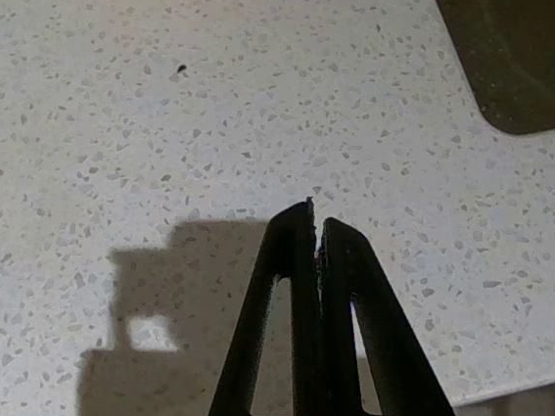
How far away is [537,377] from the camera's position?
242mm

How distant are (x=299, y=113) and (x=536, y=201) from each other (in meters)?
0.106

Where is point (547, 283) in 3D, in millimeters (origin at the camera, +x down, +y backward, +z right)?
(30, -255, 107)

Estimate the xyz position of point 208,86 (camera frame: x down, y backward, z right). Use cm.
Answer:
(-5.3, -28.2, -3.0)

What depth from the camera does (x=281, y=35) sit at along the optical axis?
295 mm

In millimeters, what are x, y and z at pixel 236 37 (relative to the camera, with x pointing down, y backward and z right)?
(-76, -293, -19)

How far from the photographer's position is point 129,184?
26.3 centimetres

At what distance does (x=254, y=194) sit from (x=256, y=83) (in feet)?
0.173

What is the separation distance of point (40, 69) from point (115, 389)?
14.5cm

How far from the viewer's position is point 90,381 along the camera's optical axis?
23.2cm

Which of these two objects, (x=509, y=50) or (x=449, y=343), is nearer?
(x=449, y=343)

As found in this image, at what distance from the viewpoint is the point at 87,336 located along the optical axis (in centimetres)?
23.8

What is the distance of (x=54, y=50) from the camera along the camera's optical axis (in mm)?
287

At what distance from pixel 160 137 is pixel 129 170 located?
0.77 inches

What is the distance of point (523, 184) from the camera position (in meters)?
0.271

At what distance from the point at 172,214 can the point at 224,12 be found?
0.102 m

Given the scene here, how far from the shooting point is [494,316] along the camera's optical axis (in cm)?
24.9

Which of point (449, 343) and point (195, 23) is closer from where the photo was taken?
point (449, 343)

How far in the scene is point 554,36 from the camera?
300 millimetres

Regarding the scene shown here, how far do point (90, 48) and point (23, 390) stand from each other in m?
0.151
